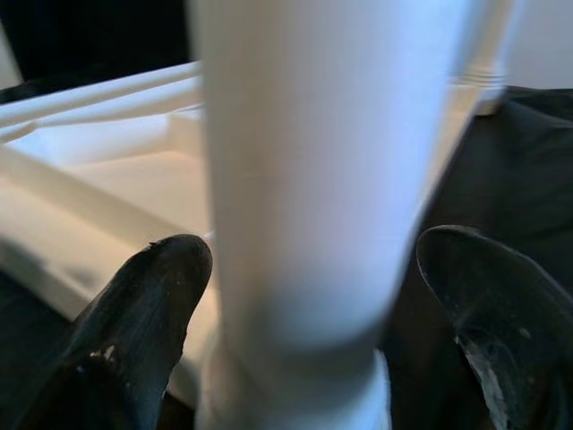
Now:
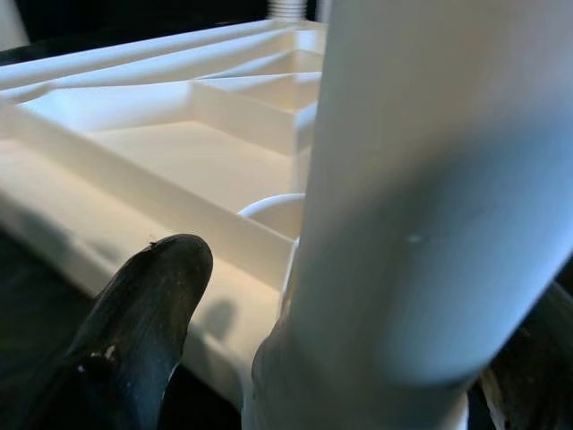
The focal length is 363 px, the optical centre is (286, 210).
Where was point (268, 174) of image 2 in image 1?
hidden
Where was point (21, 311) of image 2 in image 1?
[3, 334]
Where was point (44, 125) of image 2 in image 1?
[29, 162]
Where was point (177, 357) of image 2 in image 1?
on the gripper
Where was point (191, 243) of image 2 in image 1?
on the gripper
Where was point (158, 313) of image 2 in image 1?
on the gripper
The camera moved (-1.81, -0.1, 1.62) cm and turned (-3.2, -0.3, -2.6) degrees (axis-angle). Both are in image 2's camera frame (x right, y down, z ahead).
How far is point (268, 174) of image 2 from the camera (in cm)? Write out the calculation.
Match in image 1: hidden, so can't triangulate
Estimated depth: about 22.0 cm
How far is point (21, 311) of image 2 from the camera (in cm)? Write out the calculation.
Match in image 1: (3, 334)
Lens distortion: small
Without the rotation = (3, 334) rotated by (3.2, 0.3, 2.6) degrees = (6, 299)
Parallax in x = 6 - 21 = -15 px
Pixels from centre = 6 - 286 = -280 px
Depth = (focal length * move right - pixels from centre * move ahead) / parallax = (363 * (-1.81) - (-280) * 1.62) / (-15) = (-657.03 - (-453.6)) / (-15) = -203.43 / (-15) = 13.6 cm
